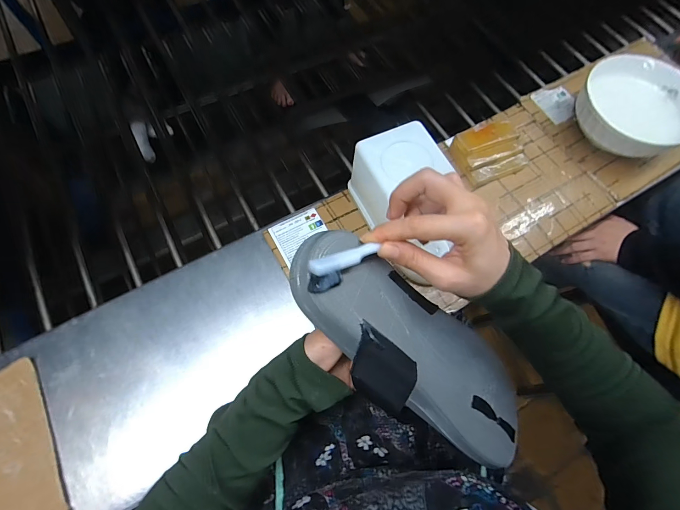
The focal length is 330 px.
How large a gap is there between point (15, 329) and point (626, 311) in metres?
1.070

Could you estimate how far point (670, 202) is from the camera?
2.261 feet

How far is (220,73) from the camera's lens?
116.2 cm

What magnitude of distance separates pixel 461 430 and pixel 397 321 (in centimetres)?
10.8

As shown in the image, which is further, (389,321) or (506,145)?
(506,145)

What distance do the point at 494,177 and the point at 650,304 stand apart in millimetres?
356

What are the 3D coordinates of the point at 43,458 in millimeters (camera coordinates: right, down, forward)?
(-331, 228, 368)

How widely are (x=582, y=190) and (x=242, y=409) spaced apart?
0.578 m

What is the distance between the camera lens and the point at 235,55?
1140 mm

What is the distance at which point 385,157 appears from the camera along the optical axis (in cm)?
40.1

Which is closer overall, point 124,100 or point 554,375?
point 554,375

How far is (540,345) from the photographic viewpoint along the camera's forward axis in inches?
11.33

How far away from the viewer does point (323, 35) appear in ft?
3.586

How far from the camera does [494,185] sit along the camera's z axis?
20.41 inches

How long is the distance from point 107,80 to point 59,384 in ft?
3.063

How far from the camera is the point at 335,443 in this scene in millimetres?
390

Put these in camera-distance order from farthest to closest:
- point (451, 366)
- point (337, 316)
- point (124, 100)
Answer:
point (124, 100) → point (451, 366) → point (337, 316)

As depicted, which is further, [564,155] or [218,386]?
[564,155]

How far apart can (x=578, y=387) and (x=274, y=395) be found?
266 millimetres

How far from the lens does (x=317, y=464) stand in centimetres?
37.6

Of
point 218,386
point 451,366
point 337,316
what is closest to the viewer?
point 337,316

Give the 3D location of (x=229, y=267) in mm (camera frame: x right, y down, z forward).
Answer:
(-153, 17, 457)

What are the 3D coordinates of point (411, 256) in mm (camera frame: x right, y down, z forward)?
(53, 1, 244)
